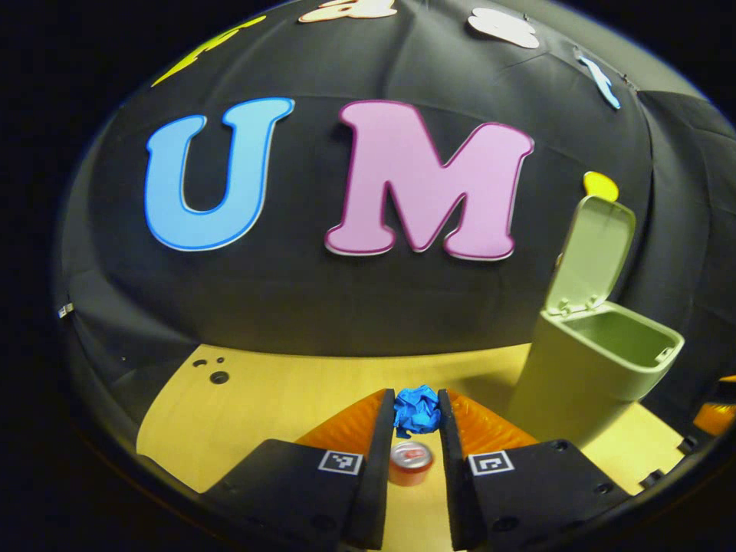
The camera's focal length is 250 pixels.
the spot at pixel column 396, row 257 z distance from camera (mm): 440
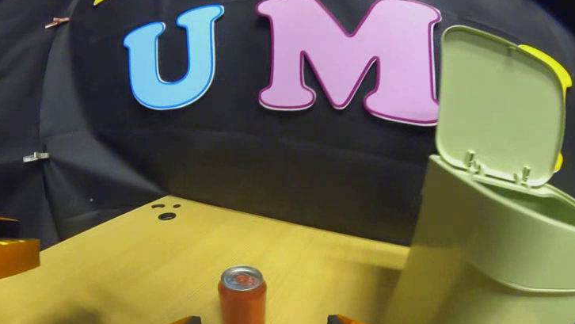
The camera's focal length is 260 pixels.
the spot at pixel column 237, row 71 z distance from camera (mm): 527
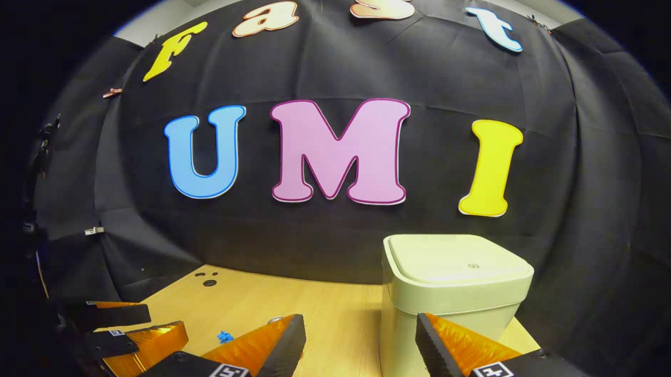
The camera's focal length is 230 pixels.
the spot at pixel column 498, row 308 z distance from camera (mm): 195
